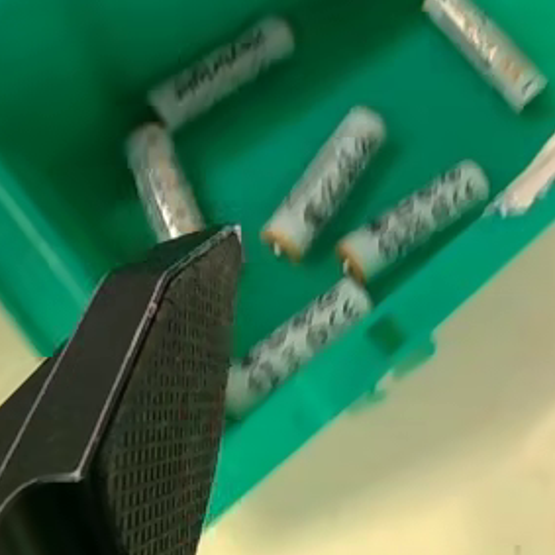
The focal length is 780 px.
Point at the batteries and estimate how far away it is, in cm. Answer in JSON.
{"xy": [322, 177], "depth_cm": 22.3}
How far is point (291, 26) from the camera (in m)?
0.25
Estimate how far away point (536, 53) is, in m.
0.25
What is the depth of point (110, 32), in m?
0.20
